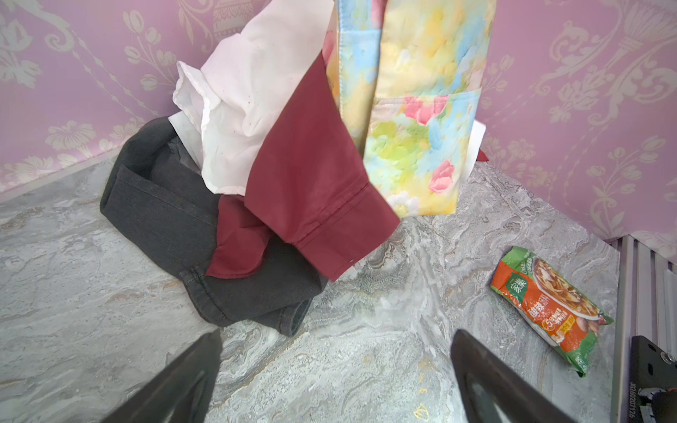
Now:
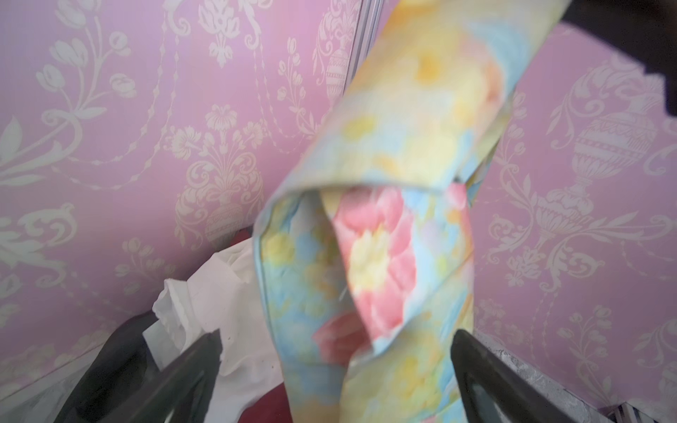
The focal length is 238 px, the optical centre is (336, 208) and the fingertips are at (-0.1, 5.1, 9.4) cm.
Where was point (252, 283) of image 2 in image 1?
[267, 47]
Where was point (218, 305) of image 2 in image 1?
[234, 74]
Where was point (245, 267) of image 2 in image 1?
[257, 34]
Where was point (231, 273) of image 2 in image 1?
[245, 40]
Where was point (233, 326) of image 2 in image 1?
[251, 90]
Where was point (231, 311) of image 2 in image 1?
[248, 75]
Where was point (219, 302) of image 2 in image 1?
[235, 72]
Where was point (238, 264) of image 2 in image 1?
[250, 32]
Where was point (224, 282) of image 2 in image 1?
[237, 51]
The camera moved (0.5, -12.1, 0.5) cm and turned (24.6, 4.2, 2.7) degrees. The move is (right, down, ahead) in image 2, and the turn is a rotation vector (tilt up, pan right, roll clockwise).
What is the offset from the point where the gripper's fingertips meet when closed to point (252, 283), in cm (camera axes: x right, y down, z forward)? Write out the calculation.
In image 1: (267, 47)
Lens distortion: small, but non-square pixels can throw off triangulation
Estimated depth ≈ 31.6 cm
Right of the camera ≈ -11.1 cm
Down from the camera ≈ 9.4 cm
From the fingertips = (right, down, depth) - fingertips = (-11.1, 9.4, 31.6) - (-0.1, 5.1, 9.4) = (-11.0, 4.3, 22.2) cm
Between the fingers? no
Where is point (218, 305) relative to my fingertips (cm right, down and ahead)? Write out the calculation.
In image 1: (234, 74)
Lens distortion: small, but non-square pixels can throw off triangulation
Estimated depth ≈ 29.5 cm
Right of the camera ≈ -14.6 cm
Down from the camera ≈ 11.3 cm
From the fingertips = (right, down, depth) - fingertips = (-14.6, 11.3, 29.5) - (-0.1, 5.1, 9.4) = (-14.5, 6.2, 20.1) cm
Between the fingers? no
